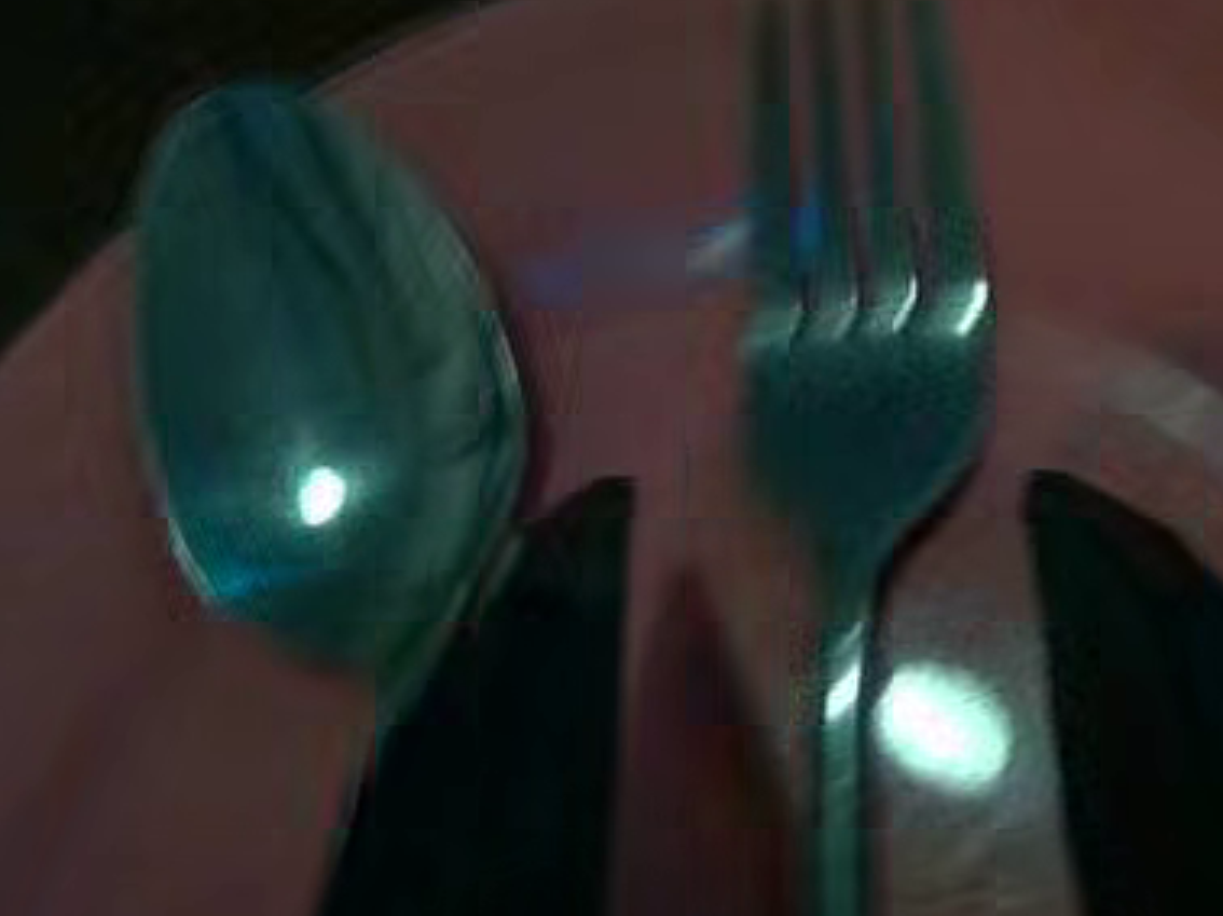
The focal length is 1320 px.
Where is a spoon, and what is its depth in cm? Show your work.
Position in the image: (331, 386)
Edges: (331, 108), (331, 665)
Size in the image = 665 − 108 = 557 px
True size ≈ 5.5 cm
Distance from the camera = focal length × true size ÷ size in the image = 1320 × 5.5 ÷ 557 = 13.0 cm
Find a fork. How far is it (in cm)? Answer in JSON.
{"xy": [868, 331], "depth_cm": 12.2}
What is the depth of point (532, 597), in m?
0.087
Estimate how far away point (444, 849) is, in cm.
7.0
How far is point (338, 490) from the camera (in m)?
0.120
